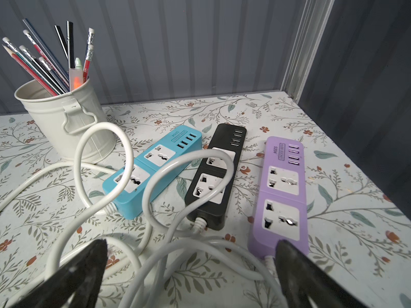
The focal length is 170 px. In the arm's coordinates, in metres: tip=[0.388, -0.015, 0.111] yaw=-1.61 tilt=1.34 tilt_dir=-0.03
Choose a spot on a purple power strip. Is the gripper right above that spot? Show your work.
Purple power strip: at (280, 191)
Spot straight below the gripper: (197, 298)
Gap right in the picture ≈ 0.097 m
Gap up in the picture ≈ 0.082 m
Picture right, in the arm's axes = (cos(yaw), sin(yaw)) = (cos(-1.61), sin(-1.61)) = (-0.039, -0.999)
Picture up, in the arm's axes = (-sin(yaw), cos(yaw)) = (0.999, -0.039)
Move = gap right × picture right + gap up × picture up = 0.097 × (-0.039, -0.999) + 0.082 × (0.999, -0.039) = (0.078, -0.100) m
Goal = tip + move = (0.388, -0.015) + (0.078, -0.100) = (0.466, -0.115) m
Length of the move = √(0.078² + (-0.100)²) = 0.127 m
Lined up (within 0.02 m)? 0.127 ≥ 0.02, so no
